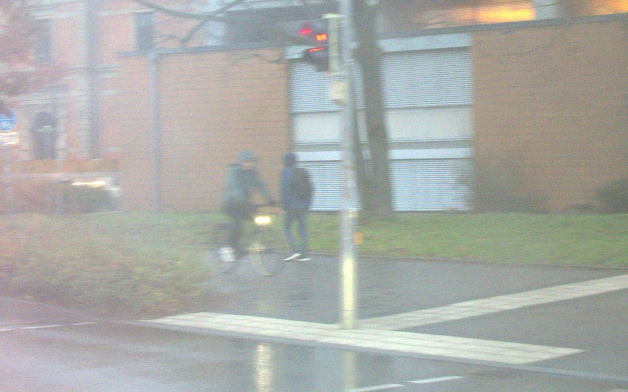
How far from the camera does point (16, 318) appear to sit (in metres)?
19.3

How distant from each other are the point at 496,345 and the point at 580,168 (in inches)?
940

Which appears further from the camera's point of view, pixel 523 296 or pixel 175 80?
pixel 175 80

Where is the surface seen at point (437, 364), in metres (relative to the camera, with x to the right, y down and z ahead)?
(1.06, 1.44, 12.68)

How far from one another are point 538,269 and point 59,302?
650cm

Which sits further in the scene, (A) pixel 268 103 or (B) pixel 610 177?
(A) pixel 268 103

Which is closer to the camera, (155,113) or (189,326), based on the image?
(189,326)

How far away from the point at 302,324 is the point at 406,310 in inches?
75.2

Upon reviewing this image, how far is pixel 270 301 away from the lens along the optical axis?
711 inches

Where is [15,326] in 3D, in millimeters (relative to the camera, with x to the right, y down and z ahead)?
(-3981, 1732, 19524)

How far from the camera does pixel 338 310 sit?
16.7 metres

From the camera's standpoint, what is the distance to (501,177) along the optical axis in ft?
124

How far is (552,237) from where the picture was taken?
24859mm

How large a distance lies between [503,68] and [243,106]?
8.50 meters

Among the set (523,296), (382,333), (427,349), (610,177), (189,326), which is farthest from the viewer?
(610,177)

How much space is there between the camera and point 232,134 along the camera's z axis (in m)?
43.0

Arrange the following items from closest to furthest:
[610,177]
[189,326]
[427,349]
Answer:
[427,349] → [189,326] → [610,177]

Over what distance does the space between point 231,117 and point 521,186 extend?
9.69 metres

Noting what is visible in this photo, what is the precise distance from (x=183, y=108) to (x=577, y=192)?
12.8 metres

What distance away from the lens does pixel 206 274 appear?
18240 millimetres

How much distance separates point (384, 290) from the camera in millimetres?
18518

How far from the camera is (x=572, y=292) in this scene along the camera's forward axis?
1748cm

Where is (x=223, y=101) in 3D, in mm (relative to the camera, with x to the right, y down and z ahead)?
(-2651, -2759, 43148)
